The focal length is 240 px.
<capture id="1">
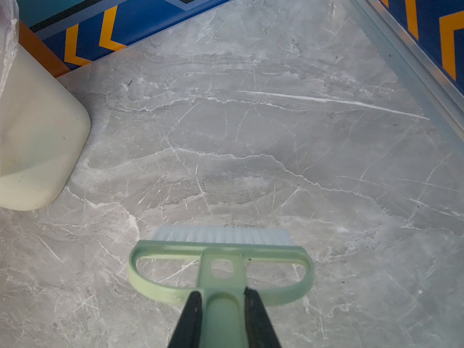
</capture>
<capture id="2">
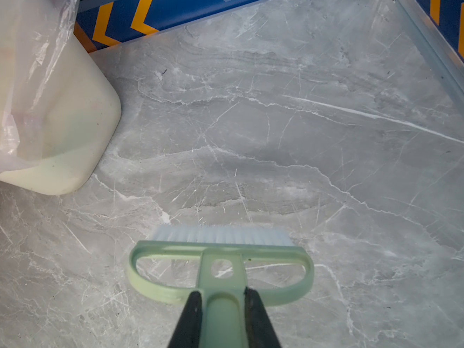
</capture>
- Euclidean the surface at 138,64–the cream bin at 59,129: 20.1 cm
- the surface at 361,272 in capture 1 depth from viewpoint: 23.5 cm
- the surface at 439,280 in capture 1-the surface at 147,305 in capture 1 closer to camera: The surface at 439,280 in capture 1
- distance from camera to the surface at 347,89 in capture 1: 31.0 cm
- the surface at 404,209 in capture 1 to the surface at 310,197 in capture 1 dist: 9.0 cm
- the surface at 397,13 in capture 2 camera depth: 36.4 cm
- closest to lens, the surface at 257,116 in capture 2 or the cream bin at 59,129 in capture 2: The cream bin at 59,129 in capture 2
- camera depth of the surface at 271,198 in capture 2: 29.0 cm
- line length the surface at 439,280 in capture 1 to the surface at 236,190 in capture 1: 20.6 cm
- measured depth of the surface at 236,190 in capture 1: 29.2 cm
